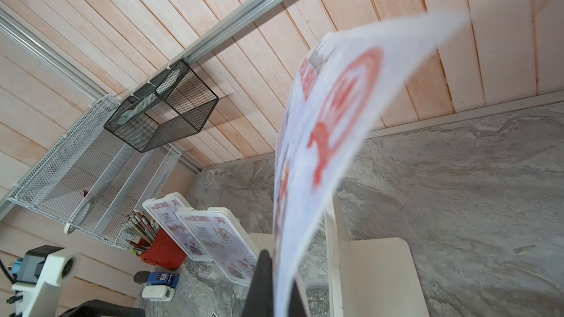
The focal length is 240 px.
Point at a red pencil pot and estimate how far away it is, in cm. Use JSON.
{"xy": [164, 254], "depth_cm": 69.8}
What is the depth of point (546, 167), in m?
0.35
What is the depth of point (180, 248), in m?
0.73
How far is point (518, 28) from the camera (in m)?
0.36
